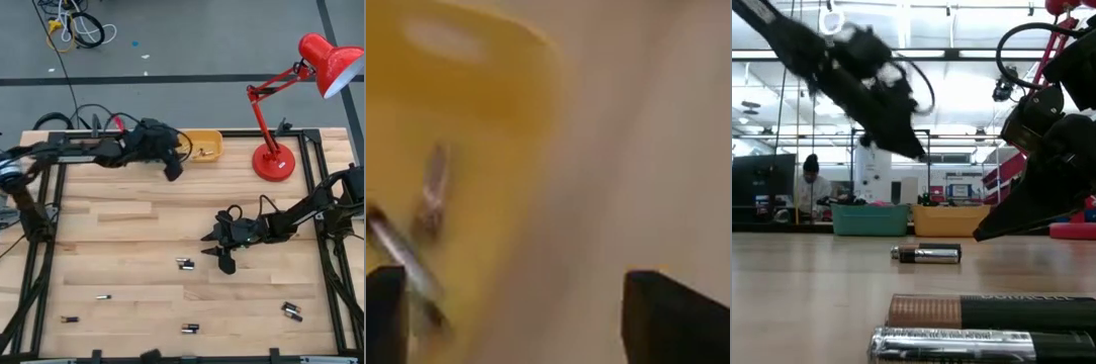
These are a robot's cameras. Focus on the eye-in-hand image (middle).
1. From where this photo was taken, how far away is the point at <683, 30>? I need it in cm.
33.4 cm.
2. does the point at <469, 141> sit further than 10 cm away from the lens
Yes.
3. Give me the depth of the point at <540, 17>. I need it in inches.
13.3 in.
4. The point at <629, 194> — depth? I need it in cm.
28.5 cm.
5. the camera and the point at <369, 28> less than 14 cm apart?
No.
